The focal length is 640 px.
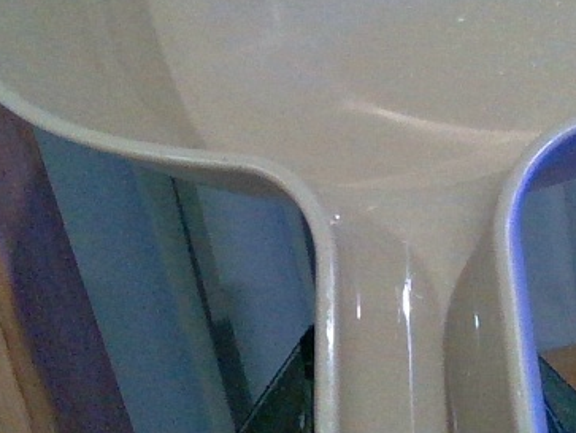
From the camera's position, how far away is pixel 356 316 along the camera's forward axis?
3.40 inches

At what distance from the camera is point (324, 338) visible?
0.261 feet

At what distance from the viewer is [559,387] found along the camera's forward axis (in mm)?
84

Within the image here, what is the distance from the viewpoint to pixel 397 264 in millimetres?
96

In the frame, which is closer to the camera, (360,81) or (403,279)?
(403,279)

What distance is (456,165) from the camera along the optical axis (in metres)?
0.153

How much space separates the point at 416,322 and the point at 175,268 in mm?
599

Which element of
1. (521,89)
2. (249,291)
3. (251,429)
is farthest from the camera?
(249,291)

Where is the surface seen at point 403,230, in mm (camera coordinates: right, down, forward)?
(19, 2, 100)

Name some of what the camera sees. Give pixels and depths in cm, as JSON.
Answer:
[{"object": "glossy beige dustpan", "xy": [403, 30], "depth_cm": 17.4}]

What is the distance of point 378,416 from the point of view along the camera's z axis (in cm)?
8.1

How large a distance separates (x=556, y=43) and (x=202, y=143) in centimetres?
10.0

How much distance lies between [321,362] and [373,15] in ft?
0.415

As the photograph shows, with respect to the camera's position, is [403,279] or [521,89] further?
[521,89]

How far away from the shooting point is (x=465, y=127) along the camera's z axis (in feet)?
0.524

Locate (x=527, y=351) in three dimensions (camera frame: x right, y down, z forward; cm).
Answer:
(2.8, 1.6, 7.2)

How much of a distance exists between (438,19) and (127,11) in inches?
3.73

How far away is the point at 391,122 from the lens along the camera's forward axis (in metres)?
0.167
